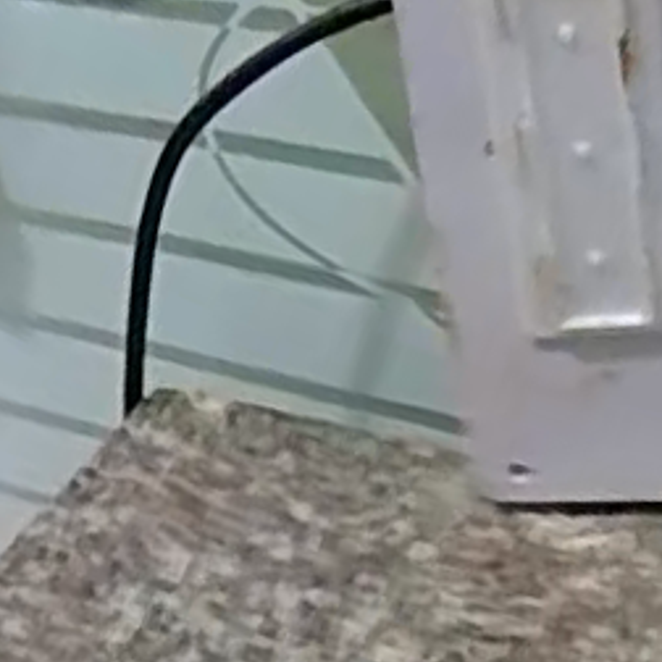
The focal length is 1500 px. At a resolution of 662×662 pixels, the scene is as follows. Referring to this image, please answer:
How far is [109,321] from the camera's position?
1.733 feet

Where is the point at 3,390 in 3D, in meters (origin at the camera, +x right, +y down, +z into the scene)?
(-0.123, 0.021, 0.586)

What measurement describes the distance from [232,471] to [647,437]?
120 mm

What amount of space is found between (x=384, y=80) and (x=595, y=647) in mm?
155

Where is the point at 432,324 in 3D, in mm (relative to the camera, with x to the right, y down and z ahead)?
(30, -2, 448)

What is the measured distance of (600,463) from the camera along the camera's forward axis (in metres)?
0.379

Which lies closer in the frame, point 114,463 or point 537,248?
point 537,248

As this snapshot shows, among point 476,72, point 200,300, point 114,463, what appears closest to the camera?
point 476,72

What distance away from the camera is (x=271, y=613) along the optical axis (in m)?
0.380

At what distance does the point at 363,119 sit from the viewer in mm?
412

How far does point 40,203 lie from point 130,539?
145mm

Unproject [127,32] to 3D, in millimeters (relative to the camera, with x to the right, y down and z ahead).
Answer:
(-60, -89, 447)

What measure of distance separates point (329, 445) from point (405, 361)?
1.87 inches

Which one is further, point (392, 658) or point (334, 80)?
point (334, 80)

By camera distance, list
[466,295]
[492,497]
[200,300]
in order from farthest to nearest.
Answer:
[200,300] > [492,497] > [466,295]

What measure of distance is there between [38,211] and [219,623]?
18.6 cm

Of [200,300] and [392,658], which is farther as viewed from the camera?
[200,300]

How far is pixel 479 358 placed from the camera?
1.189 ft

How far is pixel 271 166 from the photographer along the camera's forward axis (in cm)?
44.4

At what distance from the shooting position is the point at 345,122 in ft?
1.367

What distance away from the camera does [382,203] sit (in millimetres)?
429

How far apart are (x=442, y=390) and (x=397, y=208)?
6.4cm

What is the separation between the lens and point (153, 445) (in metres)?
0.437
